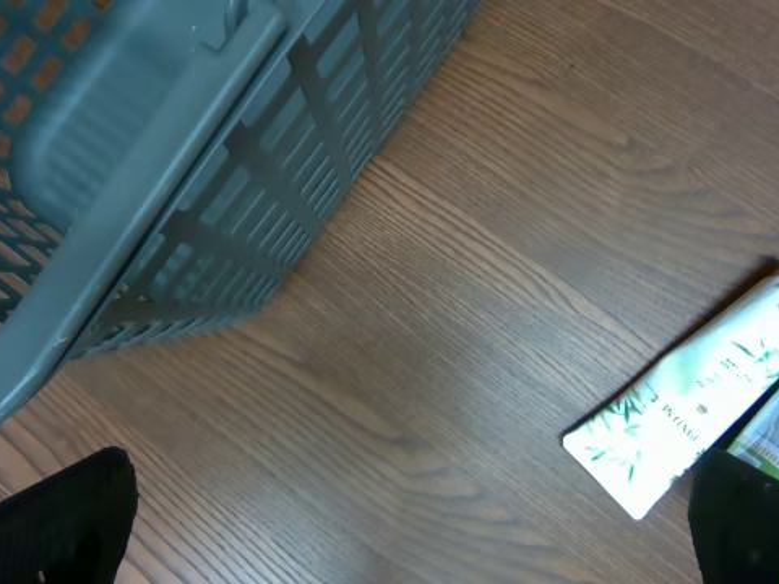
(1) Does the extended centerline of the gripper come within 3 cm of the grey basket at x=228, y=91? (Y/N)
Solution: N
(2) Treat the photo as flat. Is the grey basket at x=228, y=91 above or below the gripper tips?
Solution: above
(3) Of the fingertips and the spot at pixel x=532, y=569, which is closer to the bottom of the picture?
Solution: the spot at pixel x=532, y=569
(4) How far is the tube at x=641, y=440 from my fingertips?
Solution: roughly 31.7 cm
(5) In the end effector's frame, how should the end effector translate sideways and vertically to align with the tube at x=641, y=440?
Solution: 16.3 cm to the right and 17.6 cm down
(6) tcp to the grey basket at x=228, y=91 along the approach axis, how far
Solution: roughly 7.6 cm
